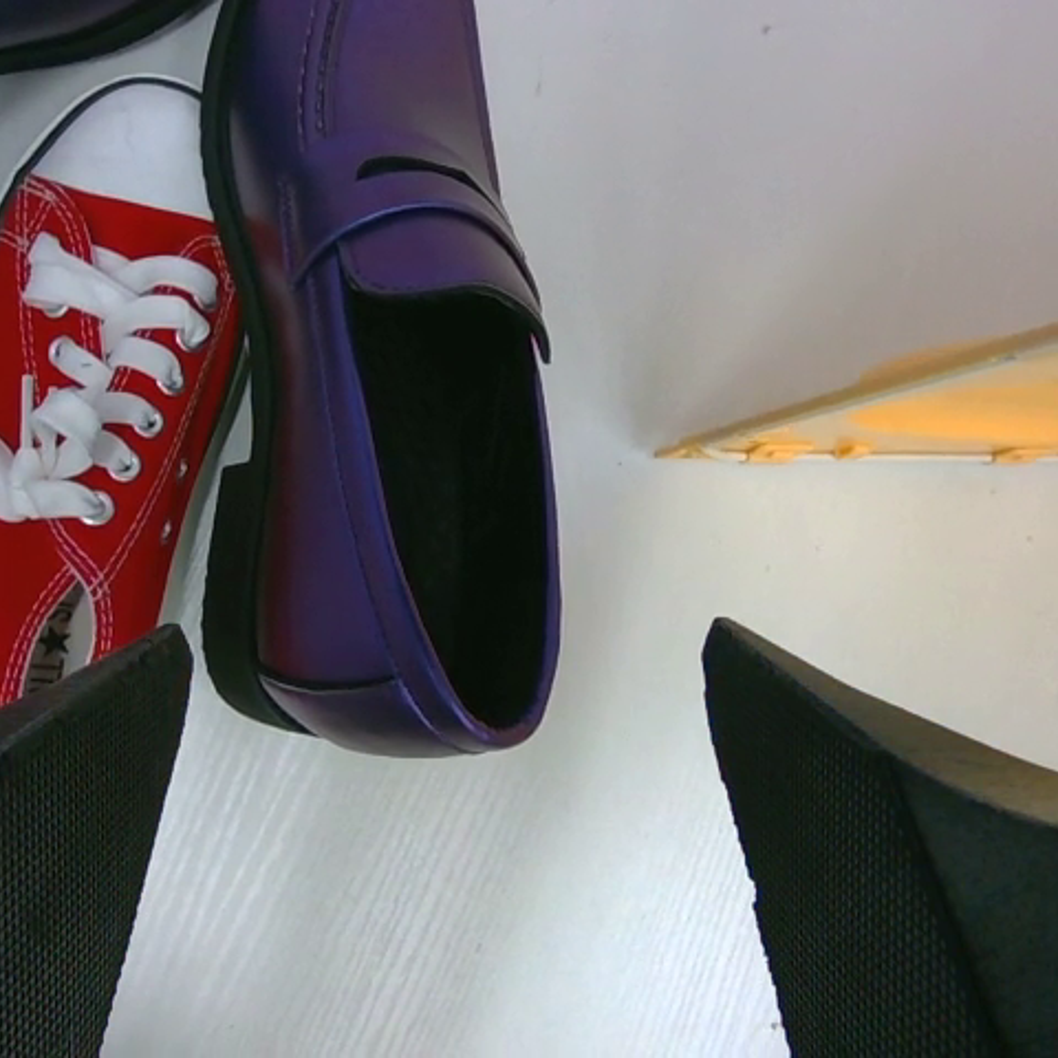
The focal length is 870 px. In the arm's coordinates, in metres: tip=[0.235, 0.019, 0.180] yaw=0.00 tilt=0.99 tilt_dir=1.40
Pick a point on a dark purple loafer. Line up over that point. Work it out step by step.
Dark purple loafer: pixel (384, 571)
Going straight down, the gripper lands at: (377, 631)
Gap right in the image ~ 0.001 m
Gap up in the image ~ 0.015 m
Image right, in the arm's axes = (cos(yaw), sin(yaw)) = (cos(0.00), sin(0.00)) = (1.000, 0.000)
Image up, in the arm's axes = (-sin(yaw), cos(yaw)) = (0.000, 1.000)
Move = gap right * image right + gap up * image up = 0.001 * (1.000, 0.000) + 0.015 * (0.000, 1.000) = (0.001, 0.015) m
Goal = tip + move = (0.235, 0.019) + (0.001, 0.015) = (0.236, 0.034) m
Distance to move = sqrt(0.001**2 + 0.015**2) = 0.015 m
Lined up to begin with (within 0.02 m)? 0.015 < 0.02, so yes
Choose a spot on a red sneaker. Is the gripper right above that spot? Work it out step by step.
Red sneaker: pixel (100, 329)
Going straight down, the gripper lands at: (377, 631)
Gap right in the image ~ -0.075 m
Gap up in the image ~ 0.090 m
Image right, in the arm's axes = (cos(yaw), sin(yaw)) = (cos(0.00), sin(0.00)) = (1.000, 0.000)
Image up, in the arm's axes = (-sin(yaw), cos(yaw)) = (0.000, 1.000)
Move = gap right * image right + gap up * image up = -0.075 * (1.000, 0.000) + 0.090 * (0.000, 1.000) = (-0.075, 0.090) m
Goal = tip + move = (0.235, 0.019) + (-0.075, 0.090) = (0.160, 0.109) m
Distance to move = sqrt((-0.075)**2 + 0.090**2) = 0.117 m
Lined up (within 0.02 m)? 0.117 >= 0.02, so no
